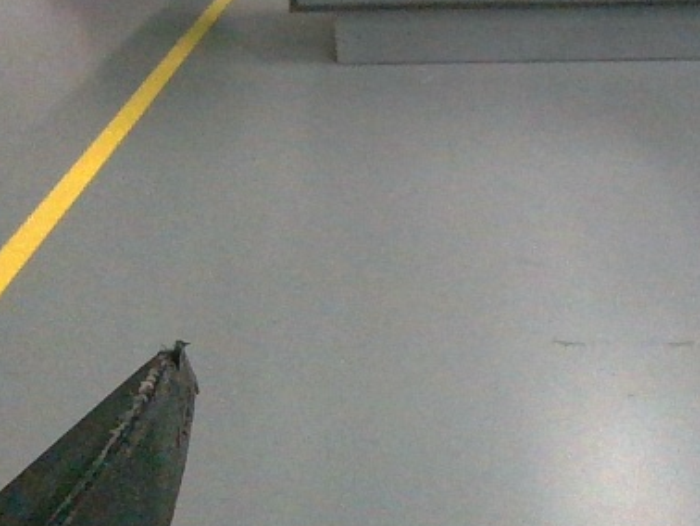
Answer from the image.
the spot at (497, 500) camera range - 74.5 centimeters
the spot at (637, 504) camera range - 72.2 centimeters
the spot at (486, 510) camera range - 73.9 centimeters
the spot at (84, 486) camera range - 7.9 centimeters
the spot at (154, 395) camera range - 9.2 centimeters
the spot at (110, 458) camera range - 8.3 centimeters
